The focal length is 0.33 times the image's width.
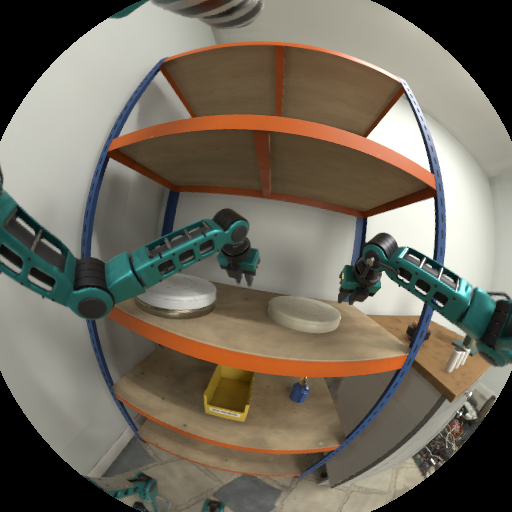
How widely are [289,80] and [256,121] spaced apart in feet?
1.556

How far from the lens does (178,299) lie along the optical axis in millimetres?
322

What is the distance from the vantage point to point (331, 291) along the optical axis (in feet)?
2.221

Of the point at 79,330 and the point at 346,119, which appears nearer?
the point at 79,330

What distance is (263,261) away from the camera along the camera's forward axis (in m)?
0.696

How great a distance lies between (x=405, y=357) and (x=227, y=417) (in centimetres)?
57.4

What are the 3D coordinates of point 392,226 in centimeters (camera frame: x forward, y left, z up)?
(63.3, -67.1, 14.5)

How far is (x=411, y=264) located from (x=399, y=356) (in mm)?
227

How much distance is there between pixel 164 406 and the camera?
0.369 m

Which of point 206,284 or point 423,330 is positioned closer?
point 423,330

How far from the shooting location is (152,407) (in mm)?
342

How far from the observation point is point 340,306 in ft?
1.945

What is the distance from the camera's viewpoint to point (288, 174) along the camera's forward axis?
1.548ft

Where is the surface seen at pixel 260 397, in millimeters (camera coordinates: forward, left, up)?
(527, -19, -584)

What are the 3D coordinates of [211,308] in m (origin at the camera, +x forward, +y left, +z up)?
(0.396, 0.110, -0.130)

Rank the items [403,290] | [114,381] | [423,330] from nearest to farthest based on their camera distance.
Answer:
[423,330] → [114,381] → [403,290]

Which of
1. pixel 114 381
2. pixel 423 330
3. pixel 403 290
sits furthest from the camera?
pixel 403 290

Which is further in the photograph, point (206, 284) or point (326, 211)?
point (326, 211)

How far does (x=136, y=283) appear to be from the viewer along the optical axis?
0.712ft

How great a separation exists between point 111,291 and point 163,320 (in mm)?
140

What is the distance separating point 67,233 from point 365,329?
901 millimetres

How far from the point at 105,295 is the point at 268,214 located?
62.3cm

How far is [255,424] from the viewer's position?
15.02 inches
